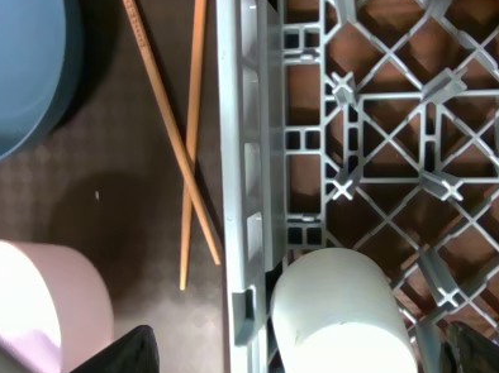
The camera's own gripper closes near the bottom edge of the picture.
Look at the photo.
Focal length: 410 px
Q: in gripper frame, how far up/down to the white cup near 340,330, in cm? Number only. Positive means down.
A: 5.2
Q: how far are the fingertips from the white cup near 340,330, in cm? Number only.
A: 8.9
